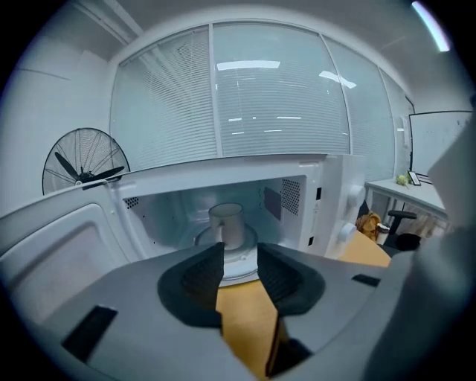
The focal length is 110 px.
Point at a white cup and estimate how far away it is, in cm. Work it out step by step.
Location: (227, 221)
Edges: (211, 228), (244, 225)
Size in the image = sqrt((244 - 211)^2 + (228 - 225)^2) = 33 px
True size: about 7.2 cm
Distance from the camera = focal length * true size / size in the image = 110 * 7.2 / 33 = 24.0 cm
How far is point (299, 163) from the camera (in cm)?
15.0
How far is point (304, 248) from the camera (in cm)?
19.9
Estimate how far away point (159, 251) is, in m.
0.193
